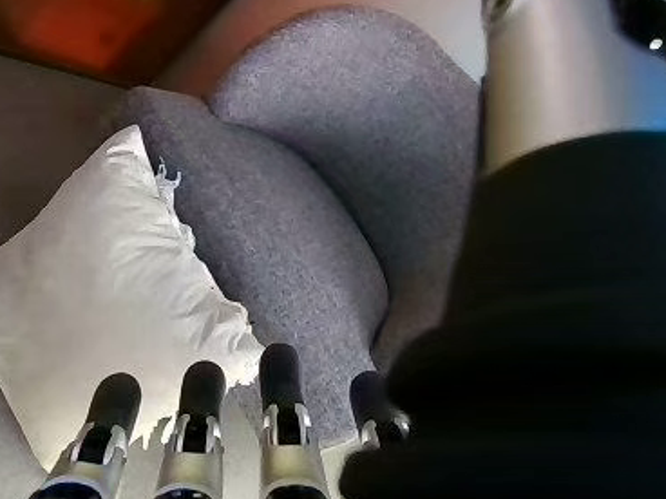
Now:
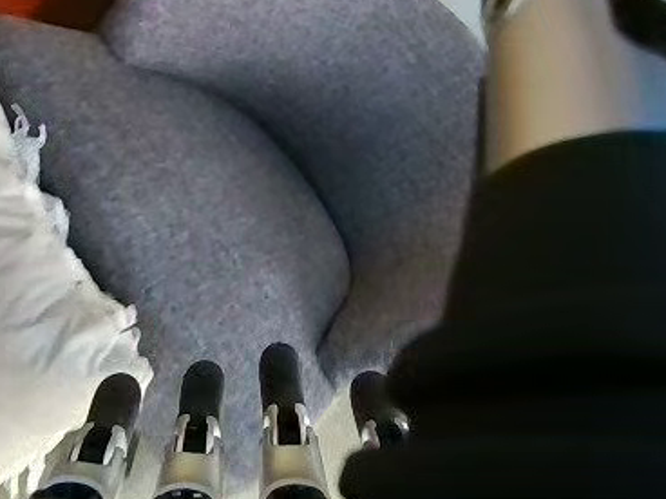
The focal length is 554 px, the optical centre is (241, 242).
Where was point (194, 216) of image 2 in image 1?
[282, 241]
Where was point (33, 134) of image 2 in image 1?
[170, 178]
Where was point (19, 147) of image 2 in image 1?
[161, 186]
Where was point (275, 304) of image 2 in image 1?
[341, 312]
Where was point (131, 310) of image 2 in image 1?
[244, 309]
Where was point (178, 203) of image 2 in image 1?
[271, 232]
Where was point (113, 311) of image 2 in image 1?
[240, 309]
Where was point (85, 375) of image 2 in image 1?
[227, 353]
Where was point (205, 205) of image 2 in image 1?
[288, 233]
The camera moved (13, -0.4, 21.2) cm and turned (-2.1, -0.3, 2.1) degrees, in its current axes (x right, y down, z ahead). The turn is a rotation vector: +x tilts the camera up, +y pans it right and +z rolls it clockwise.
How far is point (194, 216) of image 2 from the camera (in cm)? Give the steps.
Same point in image 1: (282, 241)
Lens distortion: small
Without the rotation = (282, 241) rotated by (2.1, 0.3, -2.1) degrees = (285, 219)
Disparity in x = 285 - 194 = 91 px
Pixels from centre = 285 - 241 = 44 px
Depth = (focal length * move right - pixels from centre * move ahead) / disparity = (554 * 13 - 44 * 21.2) / 91 = (7202 - 932.8) / 91 = 6269.2 / 91 = 68.9 cm
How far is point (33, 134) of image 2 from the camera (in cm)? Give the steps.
Same point in image 1: (170, 178)
Lens distortion: small
Without the rotation = (170, 178) rotated by (2.1, 0.3, -2.1) degrees = (170, 160)
Disparity in x = 170 - 33 = 137 px
Pixels from centre = 170 - 241 = -71 px
Depth = (focal length * move right - pixels from centre * move ahead) / disparity = (554 * 13 - (-71) * 21.2) / 137 = (7202 - (-1505.2)) / 137 = 8707.2 / 137 = 63.6 cm
